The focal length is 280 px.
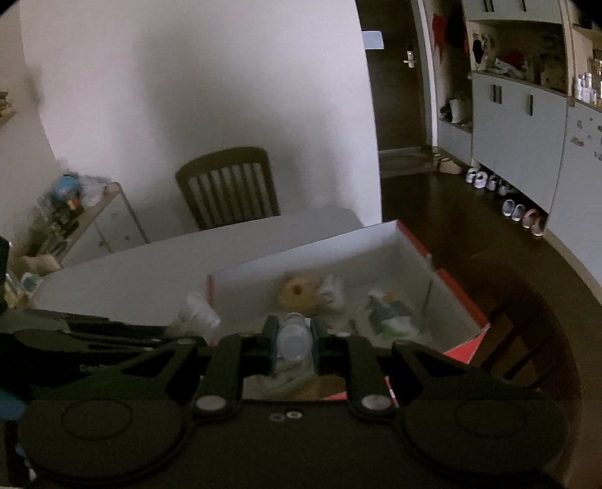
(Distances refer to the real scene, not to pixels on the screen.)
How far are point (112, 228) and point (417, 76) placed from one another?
2945 millimetres

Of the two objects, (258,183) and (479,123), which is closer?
(258,183)

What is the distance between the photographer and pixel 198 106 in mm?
1023

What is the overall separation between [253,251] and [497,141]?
207.0 centimetres

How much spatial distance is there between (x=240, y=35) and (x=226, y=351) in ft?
4.007

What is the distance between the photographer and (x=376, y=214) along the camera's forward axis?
4.721ft

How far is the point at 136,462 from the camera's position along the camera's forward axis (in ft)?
0.109

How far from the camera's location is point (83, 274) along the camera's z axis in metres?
0.656

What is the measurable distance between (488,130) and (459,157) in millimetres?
576

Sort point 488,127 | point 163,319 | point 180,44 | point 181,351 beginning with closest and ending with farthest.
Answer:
1. point 181,351
2. point 163,319
3. point 180,44
4. point 488,127

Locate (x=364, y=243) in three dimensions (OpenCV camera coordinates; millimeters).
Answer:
(95, -24, 389)

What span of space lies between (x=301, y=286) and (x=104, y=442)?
1.071 feet

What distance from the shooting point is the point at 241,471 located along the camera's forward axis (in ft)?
0.122

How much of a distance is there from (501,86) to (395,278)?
1.964m

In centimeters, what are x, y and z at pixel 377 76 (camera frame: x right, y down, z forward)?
(78.5, -179.5, 224.6)

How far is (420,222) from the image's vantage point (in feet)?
5.754

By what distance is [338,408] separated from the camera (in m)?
0.056

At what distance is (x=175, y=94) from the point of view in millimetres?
974

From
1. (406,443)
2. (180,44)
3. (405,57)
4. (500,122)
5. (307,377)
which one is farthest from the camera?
(405,57)

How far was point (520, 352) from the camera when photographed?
1.066 feet

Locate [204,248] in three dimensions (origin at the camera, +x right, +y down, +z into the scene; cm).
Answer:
(-20.9, -2.6, 61.1)

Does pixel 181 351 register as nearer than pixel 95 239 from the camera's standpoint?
Yes

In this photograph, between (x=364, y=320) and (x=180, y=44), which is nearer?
(x=364, y=320)
